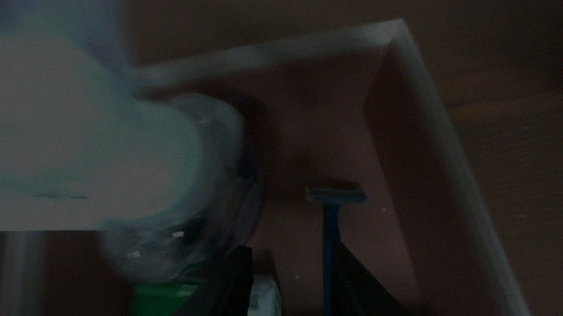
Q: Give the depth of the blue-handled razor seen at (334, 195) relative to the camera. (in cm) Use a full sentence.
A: From the look of it, the blue-handled razor seen at (334, 195) is 20.7 cm from the camera.
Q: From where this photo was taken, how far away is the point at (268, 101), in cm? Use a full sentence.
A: Along the camera's viewing axis, the point at (268, 101) is 19.2 cm out.
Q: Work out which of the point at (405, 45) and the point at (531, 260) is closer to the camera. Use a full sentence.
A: Comparing how far the point at (405, 45) and the point at (531, 260) are from the camera, the nearer is the point at (405, 45).
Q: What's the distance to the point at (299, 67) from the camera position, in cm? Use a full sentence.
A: The depth of the point at (299, 67) is 15.9 cm.
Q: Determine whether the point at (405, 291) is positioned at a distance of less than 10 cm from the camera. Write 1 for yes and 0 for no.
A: 0
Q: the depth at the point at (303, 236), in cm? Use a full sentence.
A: The camera is separated from the point at (303, 236) by 20.0 cm.
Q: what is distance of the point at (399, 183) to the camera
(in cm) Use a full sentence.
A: The distance between the lens and the point at (399, 183) is 18.4 cm.
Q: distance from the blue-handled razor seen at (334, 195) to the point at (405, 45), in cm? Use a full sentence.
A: In the real scene, the blue-handled razor seen at (334, 195) and the point at (405, 45) are separated by 10.9 cm, point to point.
